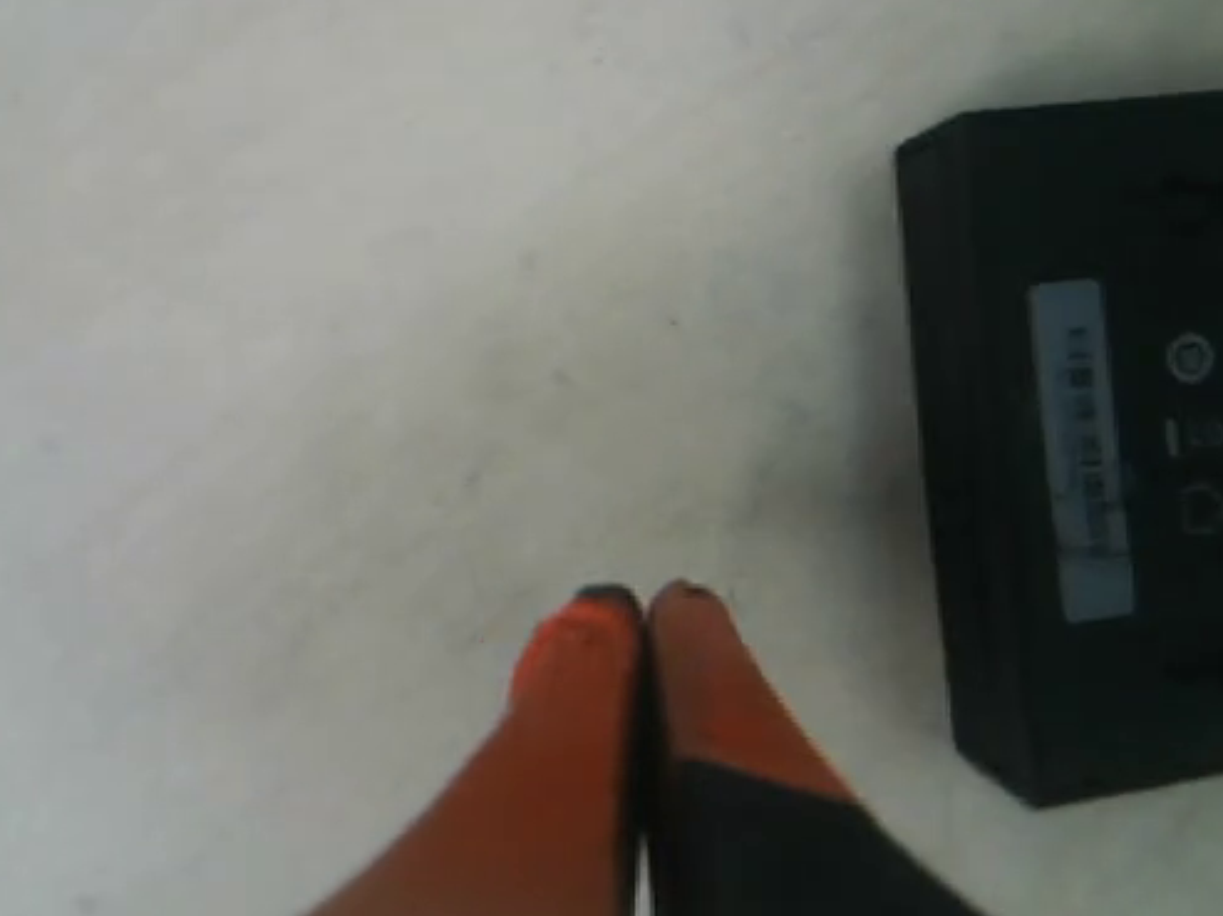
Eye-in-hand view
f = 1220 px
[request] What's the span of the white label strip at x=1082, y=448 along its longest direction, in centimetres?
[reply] approximately 3.9 centimetres
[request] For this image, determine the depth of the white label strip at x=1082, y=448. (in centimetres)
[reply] approximately 14.1 centimetres
